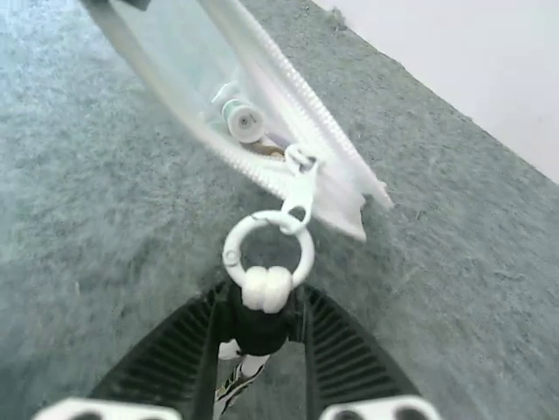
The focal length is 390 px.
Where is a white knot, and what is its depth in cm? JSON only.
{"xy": [266, 288], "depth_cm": 11.5}
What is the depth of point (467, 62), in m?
0.450
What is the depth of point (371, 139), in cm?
40.3
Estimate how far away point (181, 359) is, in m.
0.091
